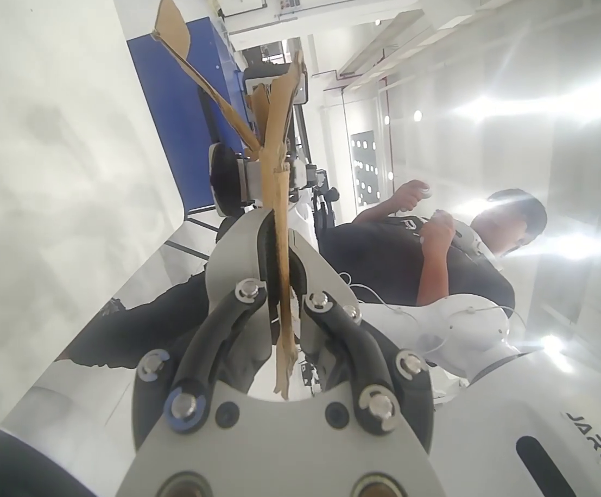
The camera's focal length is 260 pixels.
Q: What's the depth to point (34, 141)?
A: About 9.0 in from the camera.
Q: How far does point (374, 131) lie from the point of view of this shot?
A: Roughly 290.0 in.
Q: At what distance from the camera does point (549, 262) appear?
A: It's 178.3 in away.
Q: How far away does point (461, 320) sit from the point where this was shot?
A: About 17.9 in.
